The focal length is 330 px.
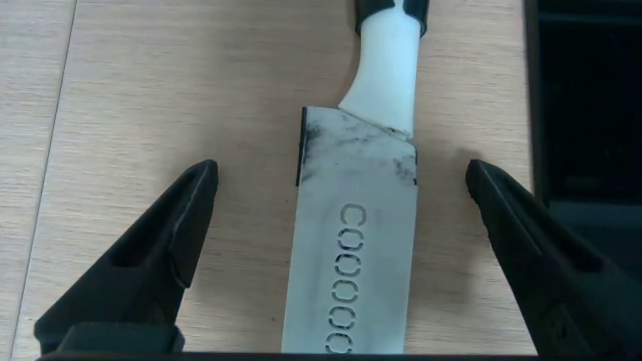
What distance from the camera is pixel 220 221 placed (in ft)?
0.399

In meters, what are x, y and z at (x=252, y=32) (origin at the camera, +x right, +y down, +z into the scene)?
(-0.029, -0.064, 0.141)

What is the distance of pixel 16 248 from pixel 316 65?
144 mm

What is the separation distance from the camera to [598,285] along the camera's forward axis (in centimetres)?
7.4

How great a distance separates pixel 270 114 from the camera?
13.7 cm

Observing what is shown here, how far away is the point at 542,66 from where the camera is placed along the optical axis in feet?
0.442

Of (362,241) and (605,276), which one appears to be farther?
(362,241)

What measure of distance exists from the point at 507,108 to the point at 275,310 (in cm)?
11.9

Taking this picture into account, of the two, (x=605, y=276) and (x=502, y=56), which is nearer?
(x=605, y=276)

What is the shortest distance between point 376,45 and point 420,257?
0.270ft

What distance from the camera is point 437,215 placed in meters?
0.121

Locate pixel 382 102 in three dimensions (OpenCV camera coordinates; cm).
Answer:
(2.4, -2.9, 12.3)

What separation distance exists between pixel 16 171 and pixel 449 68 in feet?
0.609

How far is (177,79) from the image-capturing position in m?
0.138

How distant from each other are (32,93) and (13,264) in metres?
0.071

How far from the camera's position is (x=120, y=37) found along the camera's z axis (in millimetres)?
134

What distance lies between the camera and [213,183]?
0.394 feet

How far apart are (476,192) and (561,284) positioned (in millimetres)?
45

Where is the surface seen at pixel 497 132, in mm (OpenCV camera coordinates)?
(70, -18, 126)

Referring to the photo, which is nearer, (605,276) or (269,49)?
(605,276)

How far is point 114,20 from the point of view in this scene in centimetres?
13.5
